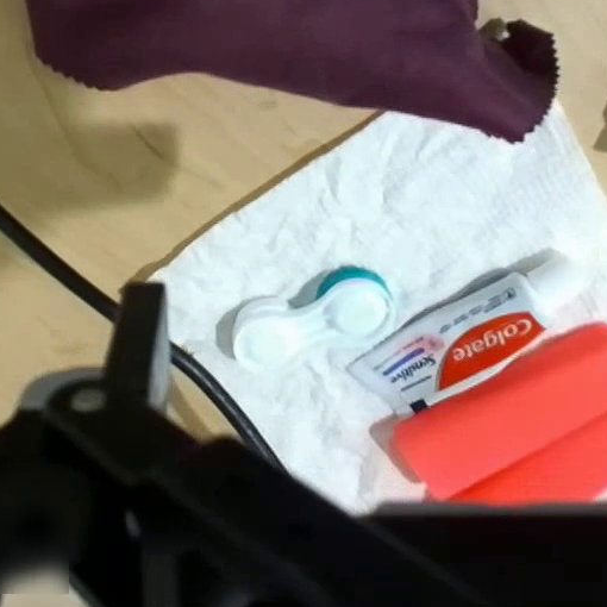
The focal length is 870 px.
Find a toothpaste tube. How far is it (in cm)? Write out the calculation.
Pixel: (464, 338)
Opposite edges: (371, 387), (585, 280)
Size in pixels = √((585 − 371)² + (387 − 280)²) = 239 px
Physical size ≈ 9.8 cm
Distance = focal length × physical size / size in pixels = 870 × 9.8 / 239 = 35.7 cm
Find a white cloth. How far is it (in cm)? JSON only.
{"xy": [433, 204], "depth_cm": 33.7}
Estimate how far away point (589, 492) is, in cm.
38.1
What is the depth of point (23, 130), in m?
0.319
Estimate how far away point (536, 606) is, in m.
0.083
